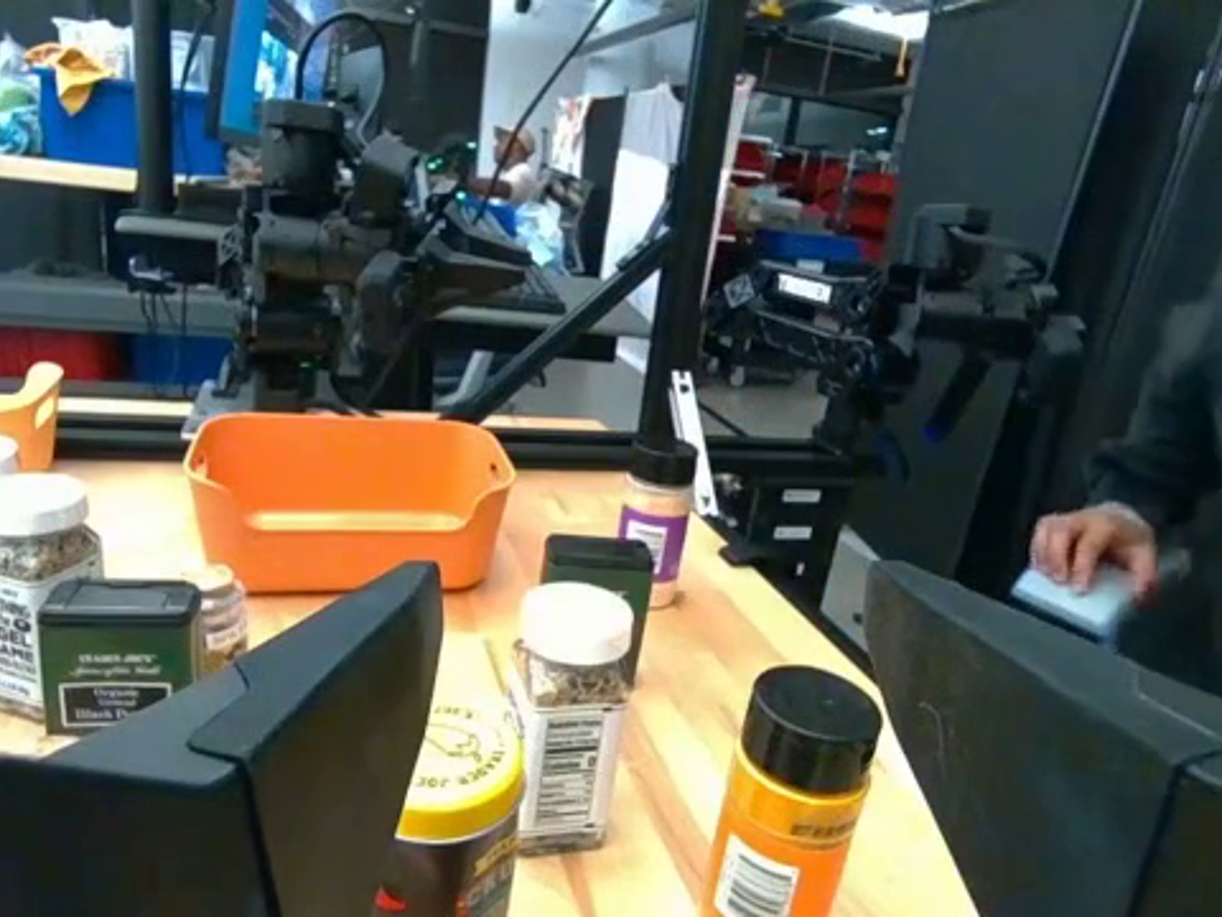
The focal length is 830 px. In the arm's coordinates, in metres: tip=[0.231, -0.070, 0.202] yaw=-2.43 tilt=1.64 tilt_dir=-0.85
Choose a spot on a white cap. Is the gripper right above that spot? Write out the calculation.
White cap: pixel (576, 615)
Where the gripper would land: below the picture
Error right in the picture ≈ 0.001 m
Error up in the picture ≈ 0.192 m
Picture right, in the arm's axes = (cos(yaw), sin(yaw)) = (cos(-2.43), sin(-2.43)) = (-0.757, -0.653)
Picture up, in the arm's axes = (-sin(yaw), cos(yaw)) = (0.653, -0.757)
Move = error right × picture right + error up × picture up = 0.001 × (-0.757, -0.653) + 0.192 × (0.653, -0.757) = (0.125, -0.146) m
New position = tip + move = (0.231, -0.070) + (0.125, -0.146) = (0.356, -0.216) m
Distance to move = √(0.125² + (-0.146)²) = 0.192 m
Lined up (within 0.02 m)? 0.192 ≥ 0.02, so no
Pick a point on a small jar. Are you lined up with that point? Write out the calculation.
Small jar: pixel (39, 548)
Where the gripper would land: below the picture
Error right in the picture ≈ -0.242 m
Error up in the picture ≈ 0.246 m
Picture right, in the arm's axes = (cos(yaw), sin(yaw)) = (cos(-2.43), sin(-2.43)) = (-0.757, -0.653)
Picture up, in the arm's axes = (-sin(yaw), cos(yaw)) = (0.653, -0.757)
Move = error right × picture right + error up × picture up = -0.242 × (-0.757, -0.653) + 0.246 × (0.653, -0.757) = (0.344, -0.028) m
New position = tip + move = (0.231, -0.070) + (0.344, -0.028) = (0.575, -0.098) m
Distance to move = √(0.344² + (-0.028)²) = 0.345 m
Lined up (within 0.02 m)? 0.345 ≥ 0.02, so no
